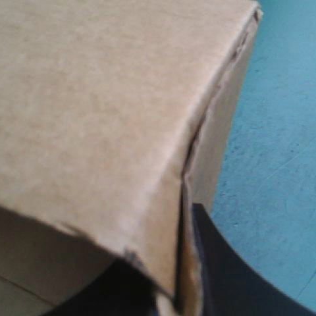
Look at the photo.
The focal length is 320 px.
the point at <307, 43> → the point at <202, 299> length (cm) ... 38.7
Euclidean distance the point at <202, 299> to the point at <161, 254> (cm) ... 2.2
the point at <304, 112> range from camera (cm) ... 32.7
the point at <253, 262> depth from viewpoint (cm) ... 25.8
